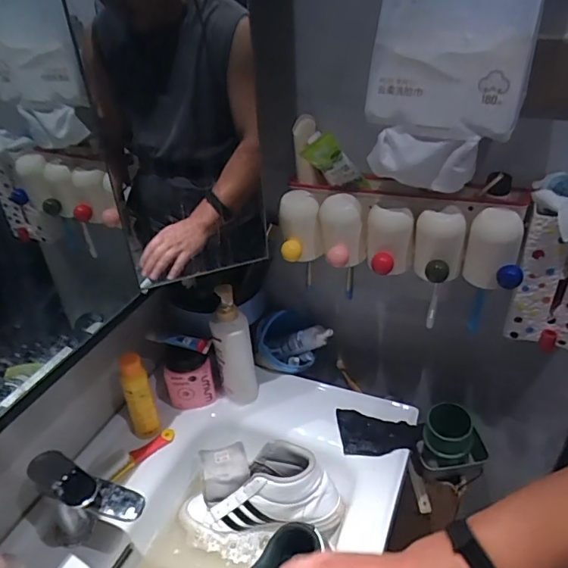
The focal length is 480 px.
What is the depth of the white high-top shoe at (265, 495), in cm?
79.0
